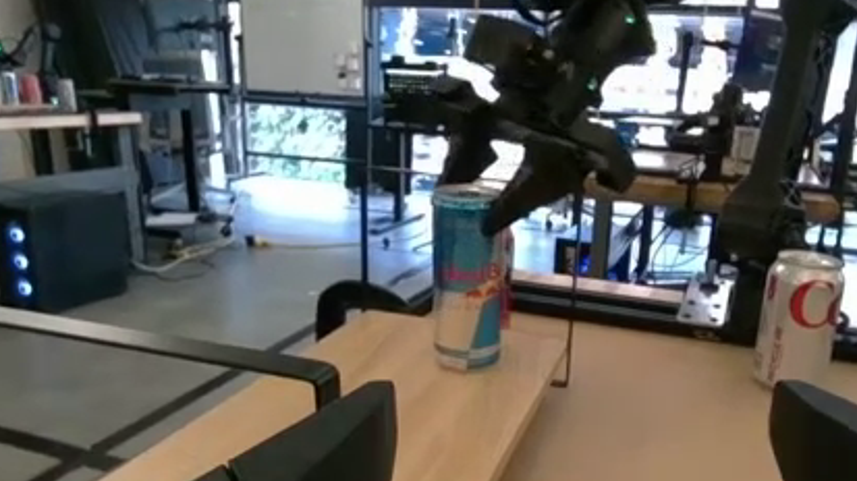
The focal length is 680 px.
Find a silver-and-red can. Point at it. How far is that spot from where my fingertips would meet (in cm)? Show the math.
Where the fingertips would meet: at (585, 412), depth ≈ 11.0 cm
Silver-and-red can: at (804, 280), depth ≈ 58.1 cm
Forward = object depth − fingertip depth = 58.1 − 11.0 = 47.1 cm
Right of the fingertips ≈ 23.3 cm
Down from the fingertips ≈ -3.1 cm
Distance = √(forward² + right² + down²) = √(47.1² + 23.3² + (-3.1)²) = 52.6 cm
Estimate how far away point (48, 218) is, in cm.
207.7
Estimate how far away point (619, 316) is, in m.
0.75
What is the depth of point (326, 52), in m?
3.30
